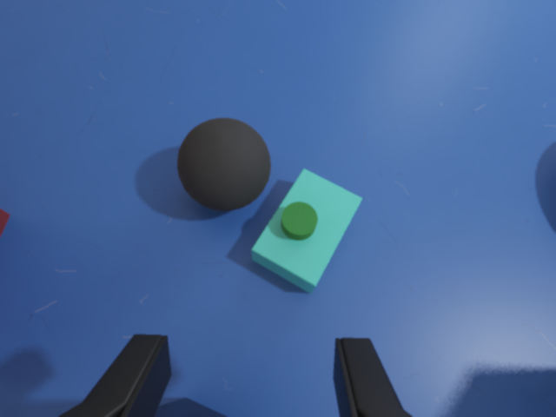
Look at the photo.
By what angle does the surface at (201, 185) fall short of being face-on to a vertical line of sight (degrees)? Roughly 62 deg.
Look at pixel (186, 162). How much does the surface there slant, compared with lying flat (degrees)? Roughly 51 deg.
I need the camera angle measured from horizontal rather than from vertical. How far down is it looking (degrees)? Roughly 65 deg.
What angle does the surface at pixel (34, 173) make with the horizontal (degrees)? Roughly 0 deg.
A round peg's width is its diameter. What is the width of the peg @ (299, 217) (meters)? Roughly 0.021 meters.
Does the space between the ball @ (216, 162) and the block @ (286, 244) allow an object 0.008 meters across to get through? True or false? True.
